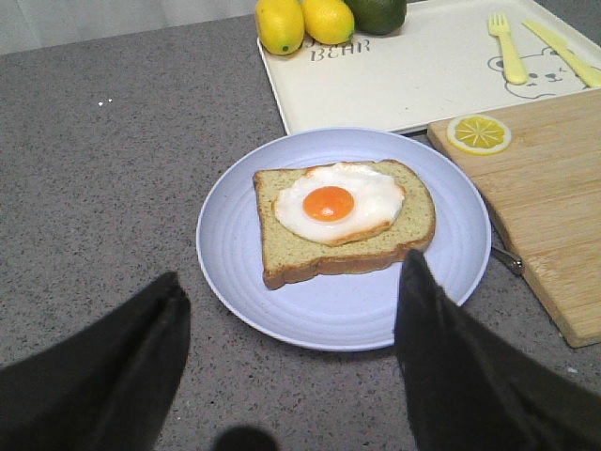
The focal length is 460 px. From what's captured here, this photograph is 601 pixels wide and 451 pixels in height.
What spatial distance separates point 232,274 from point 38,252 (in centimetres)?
18.1

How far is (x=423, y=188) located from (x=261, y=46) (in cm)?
33.1

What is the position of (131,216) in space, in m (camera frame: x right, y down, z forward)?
(-0.154, 0.011, 0.422)

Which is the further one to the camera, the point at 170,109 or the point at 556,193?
the point at 170,109

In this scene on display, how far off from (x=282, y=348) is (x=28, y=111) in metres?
0.450

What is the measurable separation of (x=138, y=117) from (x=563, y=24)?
20.98 inches

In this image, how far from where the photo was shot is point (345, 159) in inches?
17.14

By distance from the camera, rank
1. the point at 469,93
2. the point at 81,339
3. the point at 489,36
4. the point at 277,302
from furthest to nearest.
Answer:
the point at 489,36 → the point at 469,93 → the point at 277,302 → the point at 81,339

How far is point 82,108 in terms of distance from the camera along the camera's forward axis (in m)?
0.557

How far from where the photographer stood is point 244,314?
1.024 feet

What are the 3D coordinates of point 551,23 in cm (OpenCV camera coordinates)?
(32.0, -23.2, 59.3)

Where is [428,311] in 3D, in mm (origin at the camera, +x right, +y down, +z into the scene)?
(27, 23, 97)

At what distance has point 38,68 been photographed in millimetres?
636

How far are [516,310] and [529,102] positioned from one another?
239 mm

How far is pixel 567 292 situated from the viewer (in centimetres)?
31.7

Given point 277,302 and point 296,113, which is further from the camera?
point 296,113

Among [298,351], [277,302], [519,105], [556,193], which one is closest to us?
[298,351]

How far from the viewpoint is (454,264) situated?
0.346 meters

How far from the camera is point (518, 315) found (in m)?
0.324

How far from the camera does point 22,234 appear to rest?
1.370ft

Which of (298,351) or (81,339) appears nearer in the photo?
(81,339)

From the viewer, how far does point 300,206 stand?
0.369 m

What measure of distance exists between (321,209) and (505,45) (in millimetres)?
358
